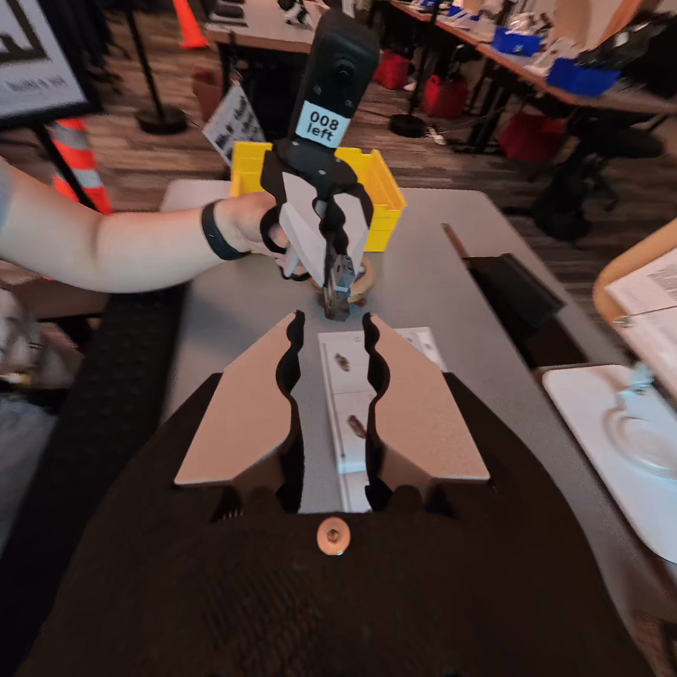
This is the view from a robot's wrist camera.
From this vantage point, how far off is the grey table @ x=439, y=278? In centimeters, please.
52.5 centimeters

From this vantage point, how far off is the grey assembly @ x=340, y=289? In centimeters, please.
16.1 centimeters

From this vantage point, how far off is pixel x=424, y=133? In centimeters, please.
289.7 centimeters

